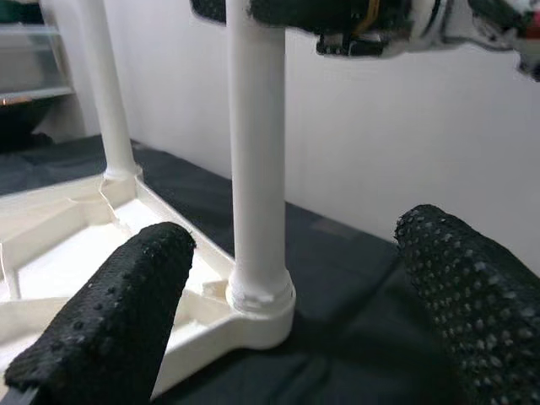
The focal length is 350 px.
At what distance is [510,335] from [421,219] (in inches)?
1.49

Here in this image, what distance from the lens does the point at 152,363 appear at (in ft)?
0.229

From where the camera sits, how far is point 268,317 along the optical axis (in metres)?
0.311

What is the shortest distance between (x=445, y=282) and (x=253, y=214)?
21.7cm

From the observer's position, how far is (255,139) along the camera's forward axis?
0.862 ft

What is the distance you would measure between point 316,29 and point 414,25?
0.213ft

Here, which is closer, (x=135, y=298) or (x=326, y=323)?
(x=135, y=298)

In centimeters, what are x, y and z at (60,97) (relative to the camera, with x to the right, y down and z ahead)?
(-58.2, -29.0, 94.4)

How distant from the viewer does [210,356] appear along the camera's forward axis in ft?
0.979

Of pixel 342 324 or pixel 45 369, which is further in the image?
pixel 342 324

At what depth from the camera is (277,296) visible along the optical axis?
0.315 m

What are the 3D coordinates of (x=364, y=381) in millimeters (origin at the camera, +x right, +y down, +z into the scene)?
(78, 150, 287)

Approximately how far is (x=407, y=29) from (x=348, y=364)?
0.268 meters

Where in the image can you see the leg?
(257, 170)

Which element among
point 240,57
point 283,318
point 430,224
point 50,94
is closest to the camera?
point 430,224

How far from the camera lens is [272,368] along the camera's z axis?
0.293 meters

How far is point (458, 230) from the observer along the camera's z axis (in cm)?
8.2

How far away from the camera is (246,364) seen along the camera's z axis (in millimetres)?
295
